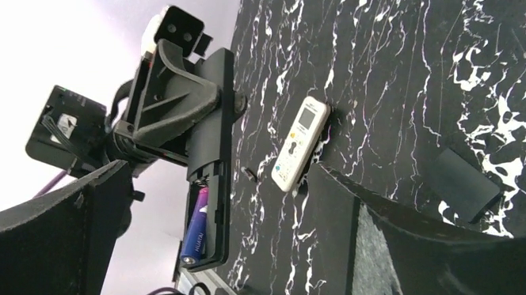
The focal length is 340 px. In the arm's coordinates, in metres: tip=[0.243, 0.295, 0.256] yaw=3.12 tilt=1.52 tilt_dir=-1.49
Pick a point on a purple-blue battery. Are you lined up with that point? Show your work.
Purple-blue battery: pixel (193, 240)
Spot straight below the gripper: (520, 235)
Gap right in the picture: about -0.043 m
Gap up in the picture: about -0.019 m
Picture right, in the arm's axes = (cos(yaw), sin(yaw)) = (cos(3.12), sin(3.12)) = (-1.000, 0.022)
Picture up, in the arm's axes = (-sin(yaw), cos(yaw)) = (-0.022, -1.000)
Move = gap right * picture right + gap up * picture up = -0.043 * (-1.000, 0.022) + (-0.019) * (-0.022, -1.000) = (0.043, 0.018) m
Goal = tip + move = (0.243, 0.295) + (0.043, 0.018) = (0.286, 0.313) m
Distance to move = sqrt(0.043^2 + 0.018^2) = 0.047 m
Lined up (within 0.02 m)? 0.047 >= 0.02, so no
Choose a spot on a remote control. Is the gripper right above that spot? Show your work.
Remote control: pixel (314, 111)
Spot straight below the gripper: (520, 235)
Gap right in the picture: about -0.150 m
Gap up in the picture: about 0.199 m
Picture right, in the arm's axes = (cos(yaw), sin(yaw)) = (cos(3.12), sin(3.12)) = (-1.000, 0.022)
Picture up, in the arm's axes = (-sin(yaw), cos(yaw)) = (-0.022, -1.000)
Move = gap right * picture right + gap up * picture up = -0.150 * (-1.000, 0.022) + 0.199 * (-0.022, -1.000) = (0.146, -0.202) m
Goal = tip + move = (0.243, 0.295) + (0.146, -0.202) = (0.389, 0.093) m
Distance to move = sqrt(0.146^2 + (-0.202)^2) = 0.249 m
Lined up (within 0.02 m)? 0.249 >= 0.02, so no
